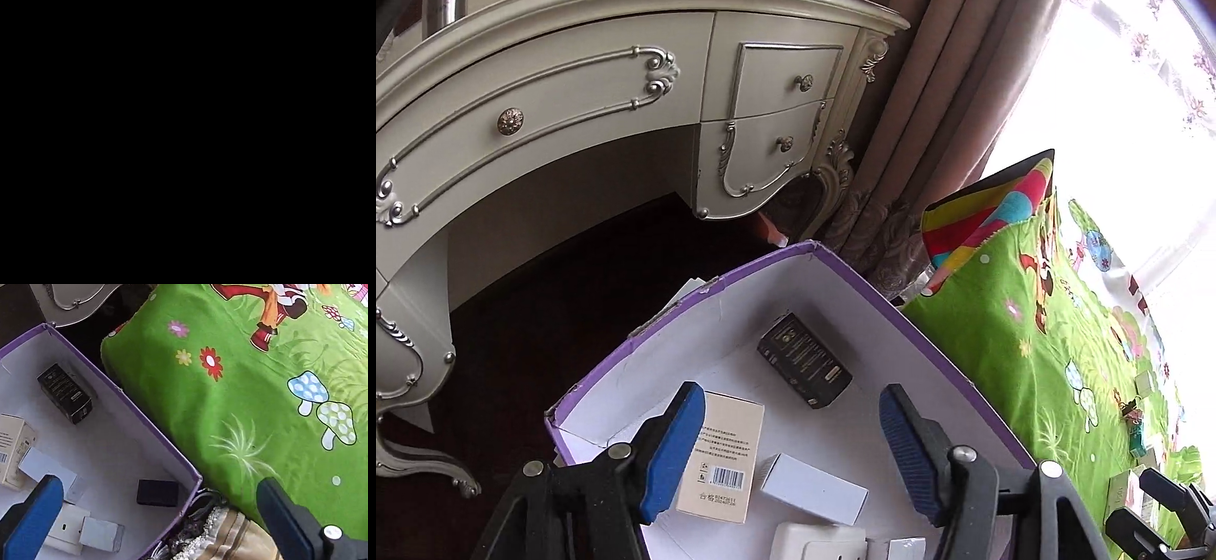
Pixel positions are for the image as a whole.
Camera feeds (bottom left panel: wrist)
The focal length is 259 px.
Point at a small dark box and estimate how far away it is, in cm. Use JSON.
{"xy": [159, 492], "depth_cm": 29.3}
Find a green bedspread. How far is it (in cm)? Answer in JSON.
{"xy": [303, 395], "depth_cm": 24.7}
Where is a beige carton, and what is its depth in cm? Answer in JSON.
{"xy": [6, 453], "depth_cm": 29.7}
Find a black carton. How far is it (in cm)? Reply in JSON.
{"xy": [64, 393], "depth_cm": 35.4}
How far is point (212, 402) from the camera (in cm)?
24.3
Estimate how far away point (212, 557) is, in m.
0.162
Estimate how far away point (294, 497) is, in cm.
19.6
